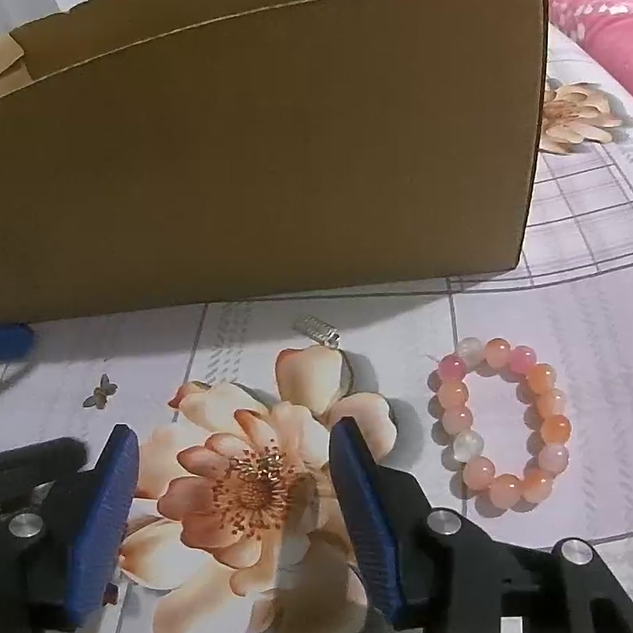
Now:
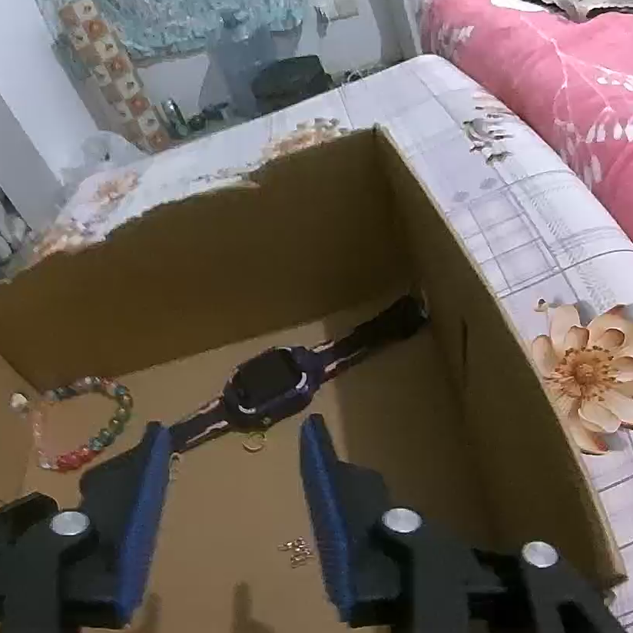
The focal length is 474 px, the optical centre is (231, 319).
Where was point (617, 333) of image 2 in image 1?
[580, 94]
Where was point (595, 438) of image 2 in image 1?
[561, 145]
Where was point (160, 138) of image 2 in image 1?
hidden
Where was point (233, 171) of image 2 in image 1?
hidden
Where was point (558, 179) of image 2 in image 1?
hidden
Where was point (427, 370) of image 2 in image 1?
hidden
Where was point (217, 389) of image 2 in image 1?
hidden
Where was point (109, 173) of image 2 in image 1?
hidden
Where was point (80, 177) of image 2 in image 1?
hidden
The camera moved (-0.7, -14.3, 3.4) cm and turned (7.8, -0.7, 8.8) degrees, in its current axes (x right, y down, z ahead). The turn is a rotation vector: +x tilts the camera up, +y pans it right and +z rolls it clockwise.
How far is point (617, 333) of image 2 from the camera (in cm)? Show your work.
Match in image 1: (580, 94)
Lens distortion: too large to triangulate
Depth by eye: about 18.2 cm
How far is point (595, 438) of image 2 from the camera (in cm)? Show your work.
Match in image 1: (561, 145)
Lens distortion: too large to triangulate
Depth by eye: about 16.4 cm
